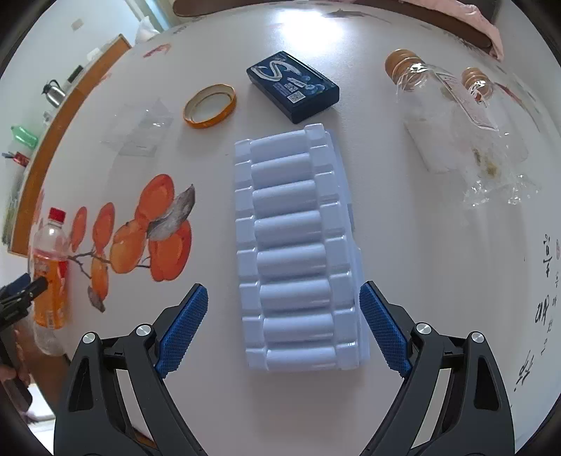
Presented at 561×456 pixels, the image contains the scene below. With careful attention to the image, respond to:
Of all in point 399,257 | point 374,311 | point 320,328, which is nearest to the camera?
point 374,311

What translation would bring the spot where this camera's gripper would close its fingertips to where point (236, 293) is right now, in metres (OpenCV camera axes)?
(-0.034, 0.008, 0.014)

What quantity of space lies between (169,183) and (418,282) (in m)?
0.220

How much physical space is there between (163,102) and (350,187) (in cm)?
25.3

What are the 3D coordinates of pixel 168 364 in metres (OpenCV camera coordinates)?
(-0.044, 0.051, 0.060)

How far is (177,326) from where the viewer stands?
0.075 meters

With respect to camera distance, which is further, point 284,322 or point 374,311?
point 284,322

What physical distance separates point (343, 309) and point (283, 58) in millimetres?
228

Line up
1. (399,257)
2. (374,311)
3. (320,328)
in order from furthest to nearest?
(399,257) > (320,328) > (374,311)

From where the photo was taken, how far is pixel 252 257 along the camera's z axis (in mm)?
130

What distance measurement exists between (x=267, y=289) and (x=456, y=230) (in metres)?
0.148

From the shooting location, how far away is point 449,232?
12.9 cm

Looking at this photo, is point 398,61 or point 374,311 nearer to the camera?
point 374,311

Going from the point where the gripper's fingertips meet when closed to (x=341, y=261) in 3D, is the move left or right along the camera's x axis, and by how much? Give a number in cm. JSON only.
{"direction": "right", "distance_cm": 3.1}

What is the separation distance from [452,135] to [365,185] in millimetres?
119

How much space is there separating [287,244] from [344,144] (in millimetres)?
94

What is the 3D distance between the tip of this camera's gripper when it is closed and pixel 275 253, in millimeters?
23

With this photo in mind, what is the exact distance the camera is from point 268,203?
135mm

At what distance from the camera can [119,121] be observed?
22.7cm

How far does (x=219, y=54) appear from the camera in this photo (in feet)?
0.729

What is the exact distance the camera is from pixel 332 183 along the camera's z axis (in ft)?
0.416

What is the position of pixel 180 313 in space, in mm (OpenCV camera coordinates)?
(-45, 37, 81)

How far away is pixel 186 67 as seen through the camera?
228mm

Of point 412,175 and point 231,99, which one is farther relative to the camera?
point 231,99

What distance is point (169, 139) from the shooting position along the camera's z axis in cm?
18.9

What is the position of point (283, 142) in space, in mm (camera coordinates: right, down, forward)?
(0, -60, 140)

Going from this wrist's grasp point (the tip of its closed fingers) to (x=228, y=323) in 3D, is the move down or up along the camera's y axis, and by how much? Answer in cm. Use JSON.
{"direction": "down", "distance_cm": 3.1}
